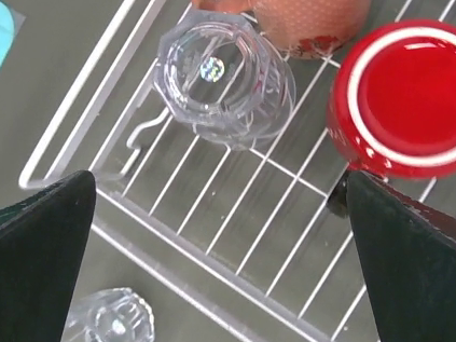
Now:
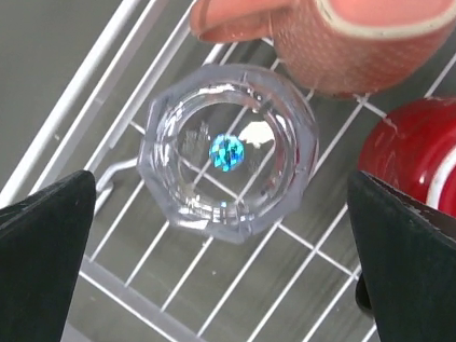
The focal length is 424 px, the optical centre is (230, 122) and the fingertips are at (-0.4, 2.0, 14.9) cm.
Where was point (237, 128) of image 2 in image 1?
[218, 53]
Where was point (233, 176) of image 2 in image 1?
[216, 86]
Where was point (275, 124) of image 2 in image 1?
[243, 46]
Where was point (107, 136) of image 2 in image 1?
[133, 97]
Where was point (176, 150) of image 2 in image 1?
[178, 70]
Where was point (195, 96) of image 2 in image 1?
[190, 32]
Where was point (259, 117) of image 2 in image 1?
[232, 44]
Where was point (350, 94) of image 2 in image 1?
[309, 42]
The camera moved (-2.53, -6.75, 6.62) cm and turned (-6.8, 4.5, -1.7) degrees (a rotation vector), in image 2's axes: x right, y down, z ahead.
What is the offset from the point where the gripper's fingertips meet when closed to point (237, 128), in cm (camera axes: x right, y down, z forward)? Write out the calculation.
Match in image 1: (218, 53)
Lens distortion: small
With the camera's turn undone = (218, 53) rotated by (6.8, -4.5, 1.7) degrees = (187, -1)
Disparity in y = -1 - 128 = -129 px
Pixels from centre = -1 - 122 = -123 px
Depth = (focal length × move down - pixels from centre × move ahead) / disparity = (424 × (-6.75) - (-123) × 6.62) / (-129) = (-2862 - (-814.26)) / (-129) = -2047.74 / (-129) = 15.9 cm
Right of the camera = (x - centre x) × depth / focal length = (237 - 230) × 15.9 / 424 = 0.3 cm
Down from the camera = (y - centre y) × depth / focal length = (128 - 122) × 15.9 / 424 = 0.2 cm
From the fingertips = (right, down, depth) - fingertips = (0.3, 0.2, 15.9) - (-0.4, 2.0, 14.9) = (0.7, -1.8, 1.0) cm
Is that point where the fingertips would close? no
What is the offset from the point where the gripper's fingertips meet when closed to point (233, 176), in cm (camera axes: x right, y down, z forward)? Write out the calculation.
Match in image 1: (216, 86)
Lens distortion: small
With the camera's turn undone = (216, 86) rotated by (6.8, -4.5, 1.7) degrees = (184, 33)
Disparity in y = 33 - 176 = -143 px
Pixels from centre = 33 - 122 = -89 px
Depth = (focal length × move down - pixels from centre × move ahead) / disparity = (424 × (-6.75) - (-89) × 6.62) / (-143) = (-2862 - (-589.18)) / (-143) = -2272.82 / (-143) = 15.9 cm
Right of the camera = (x - centre x) × depth / focal length = (233 - 230) × 15.9 / 424 = 0.1 cm
Down from the camera = (y - centre y) × depth / focal length = (176 - 122) × 15.9 / 424 = 2.0 cm
From the fingertips = (right, down, depth) - fingertips = (0.1, 2.0, 15.9) - (-0.4, 2.0, 14.9) = (0.5, 0.0, 1.0) cm
Is that point where the fingertips would close? maybe
